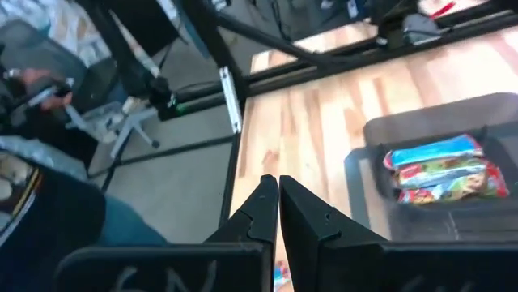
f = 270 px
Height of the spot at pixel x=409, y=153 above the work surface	2.9 cm.
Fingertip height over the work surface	31.7 cm.
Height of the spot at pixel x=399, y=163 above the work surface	2.8 cm.
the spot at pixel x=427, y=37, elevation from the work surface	2.7 cm.
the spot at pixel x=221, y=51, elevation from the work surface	14.8 cm.
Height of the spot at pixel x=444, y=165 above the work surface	2.7 cm.
